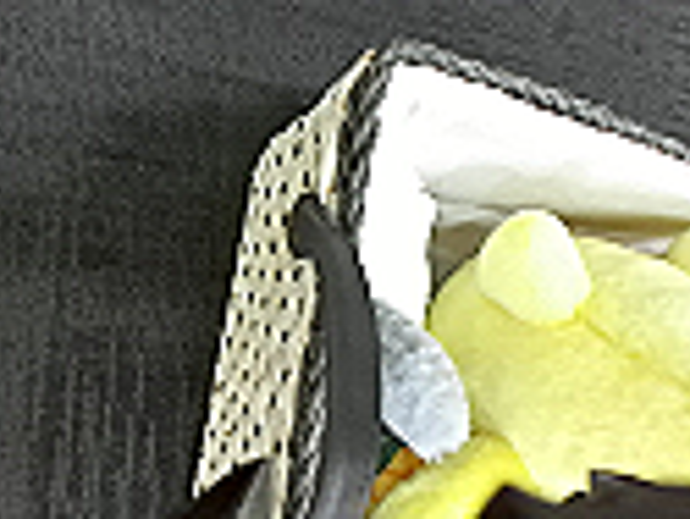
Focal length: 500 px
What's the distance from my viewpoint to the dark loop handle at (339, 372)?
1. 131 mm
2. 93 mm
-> 1.
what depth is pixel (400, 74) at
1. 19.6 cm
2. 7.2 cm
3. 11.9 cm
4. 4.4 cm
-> 1.
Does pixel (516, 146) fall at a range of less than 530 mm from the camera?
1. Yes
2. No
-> 1.
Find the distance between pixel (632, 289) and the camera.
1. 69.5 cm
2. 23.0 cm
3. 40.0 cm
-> 2.
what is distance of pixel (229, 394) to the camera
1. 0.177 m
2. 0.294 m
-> 2.
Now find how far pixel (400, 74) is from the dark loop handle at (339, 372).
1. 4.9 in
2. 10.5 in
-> 1.
